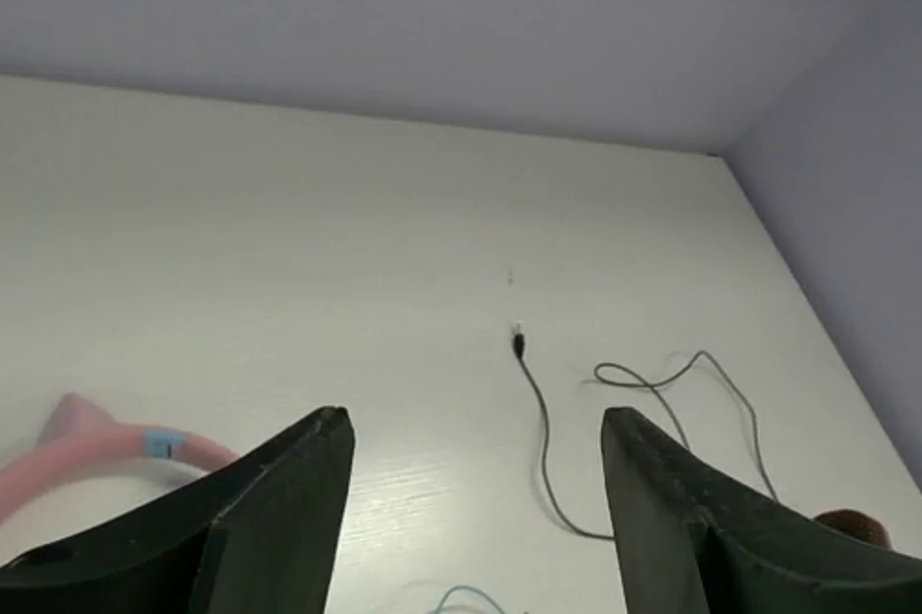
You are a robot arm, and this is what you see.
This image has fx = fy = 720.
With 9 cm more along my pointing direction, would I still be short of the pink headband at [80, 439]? Yes.
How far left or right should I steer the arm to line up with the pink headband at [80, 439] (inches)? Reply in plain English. Lining my fingers up with the pink headband at [80, 439] takes a sideways move of 9.2 in left.
